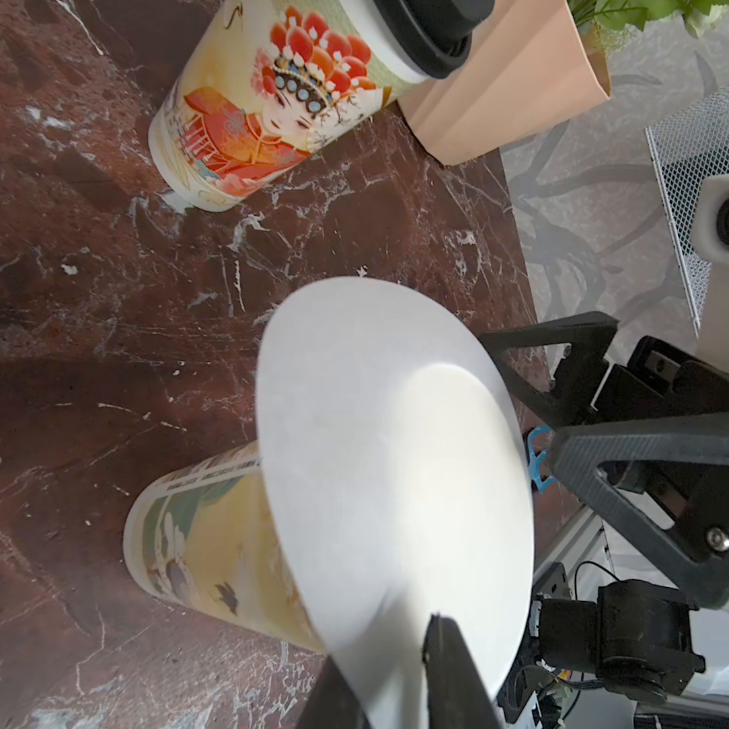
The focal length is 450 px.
[request] How much does the wrist need to advance for the fingertips to be even with the black lid, in millimetres? No need to be exact. Tell me briefly.
[reply] 148 millimeters in the pointing direction.
[request] Where's the white leak-proof paper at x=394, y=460 relative to you, gripper frame, all three ways, in millimetres? No need to be exact. Reply in plain English.
[reply] 1 millimeter left, 29 millimeters up and 21 millimeters forward to reach the white leak-proof paper.
[request] lateral offset of the black lid from the gripper fingers, in millimetres? No need to be exact. Tell me briefly.
[reply] Probably 12 millimeters right.
